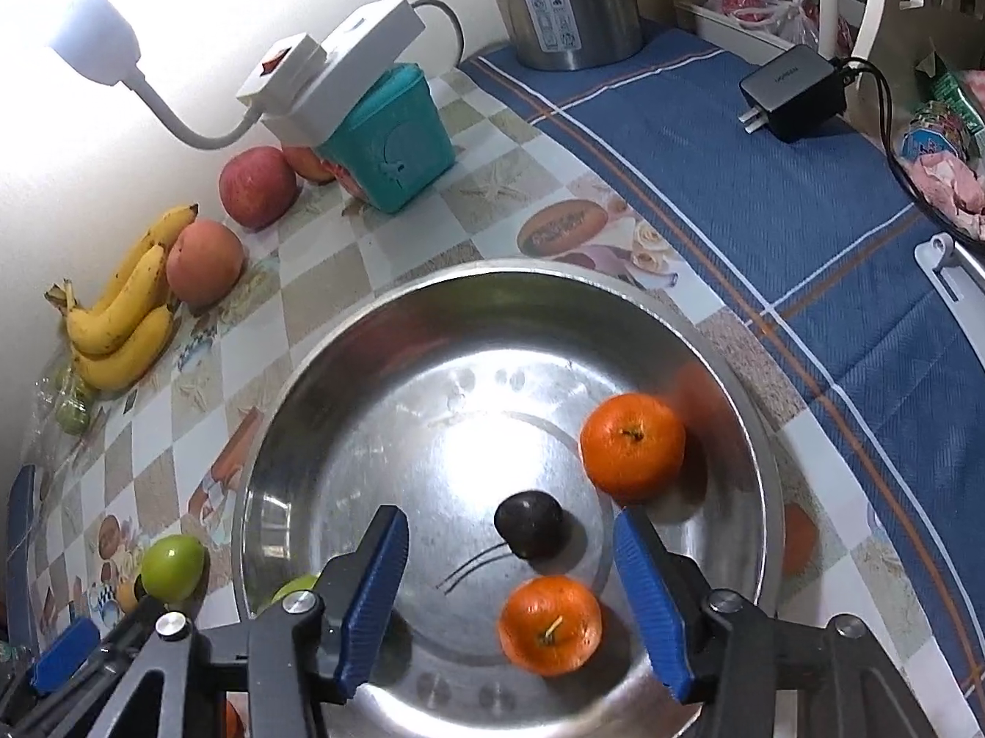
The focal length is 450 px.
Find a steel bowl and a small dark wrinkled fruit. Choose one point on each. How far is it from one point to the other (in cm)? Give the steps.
Steel bowl: at (450, 397), depth ≈ 21.6 cm
Small dark wrinkled fruit: at (531, 523), depth ≈ 16.3 cm
Difference across the image ≈ 6.0 cm
Depth difference = 21.6 − 16.3 = 5.3 cm
Straight-line distance = √(difference across the image² + depth difference²) = √(6.0² + 5.3²) = 8.0 cm
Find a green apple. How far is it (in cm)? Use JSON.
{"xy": [172, 563], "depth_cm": 19.9}
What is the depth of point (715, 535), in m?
0.15
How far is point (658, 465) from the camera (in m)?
0.15
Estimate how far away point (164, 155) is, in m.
0.30
